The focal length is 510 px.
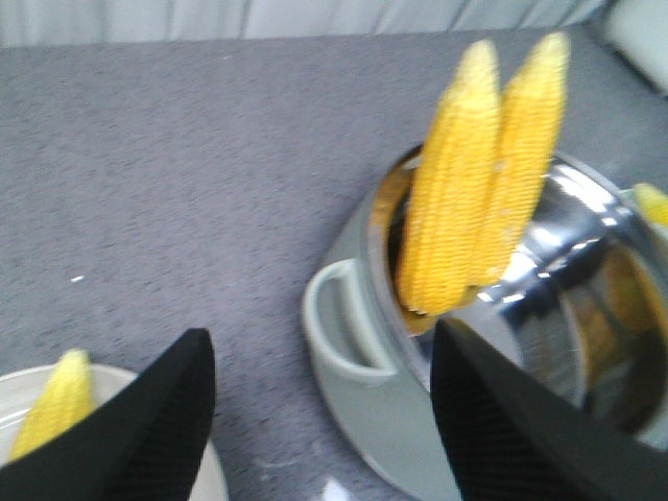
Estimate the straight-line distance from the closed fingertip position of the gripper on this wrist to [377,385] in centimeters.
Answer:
18.1

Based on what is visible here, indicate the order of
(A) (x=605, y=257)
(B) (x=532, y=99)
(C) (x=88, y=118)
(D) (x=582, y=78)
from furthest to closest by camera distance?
1. (D) (x=582, y=78)
2. (C) (x=88, y=118)
3. (A) (x=605, y=257)
4. (B) (x=532, y=99)

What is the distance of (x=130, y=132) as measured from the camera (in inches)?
18.77

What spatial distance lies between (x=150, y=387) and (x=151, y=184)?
0.388m

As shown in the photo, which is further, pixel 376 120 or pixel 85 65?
pixel 376 120

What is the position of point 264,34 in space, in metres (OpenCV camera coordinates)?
(-0.066, -0.226, 0.600)

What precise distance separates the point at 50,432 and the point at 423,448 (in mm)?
205

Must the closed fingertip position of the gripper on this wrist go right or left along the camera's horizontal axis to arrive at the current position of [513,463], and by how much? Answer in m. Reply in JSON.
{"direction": "right", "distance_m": 0.029}

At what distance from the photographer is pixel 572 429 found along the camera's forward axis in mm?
75

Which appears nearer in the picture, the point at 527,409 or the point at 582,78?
the point at 527,409

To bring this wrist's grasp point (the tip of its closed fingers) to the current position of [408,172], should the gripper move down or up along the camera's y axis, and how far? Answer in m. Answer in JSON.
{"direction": "up", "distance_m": 0.068}

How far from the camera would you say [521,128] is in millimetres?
335

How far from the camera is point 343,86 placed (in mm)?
597

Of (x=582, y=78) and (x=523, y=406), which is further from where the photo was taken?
(x=582, y=78)

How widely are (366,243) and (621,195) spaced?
216 mm

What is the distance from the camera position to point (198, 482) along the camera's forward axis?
0.316 metres

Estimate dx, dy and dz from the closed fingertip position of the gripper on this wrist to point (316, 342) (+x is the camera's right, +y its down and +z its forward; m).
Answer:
(-0.003, 0.030, 0.154)

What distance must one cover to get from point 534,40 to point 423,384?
2.207 ft

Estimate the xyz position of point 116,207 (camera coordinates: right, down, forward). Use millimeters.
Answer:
(-169, -19, 429)

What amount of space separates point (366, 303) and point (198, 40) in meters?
0.410

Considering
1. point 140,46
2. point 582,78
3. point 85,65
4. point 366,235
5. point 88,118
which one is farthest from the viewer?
point 582,78

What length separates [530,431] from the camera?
7.5 cm

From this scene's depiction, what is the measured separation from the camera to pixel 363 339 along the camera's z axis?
0.288 m

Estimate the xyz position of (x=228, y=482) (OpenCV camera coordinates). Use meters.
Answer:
(-0.060, 0.164, 0.337)

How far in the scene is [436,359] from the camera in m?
0.117

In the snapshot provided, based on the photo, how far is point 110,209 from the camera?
426mm
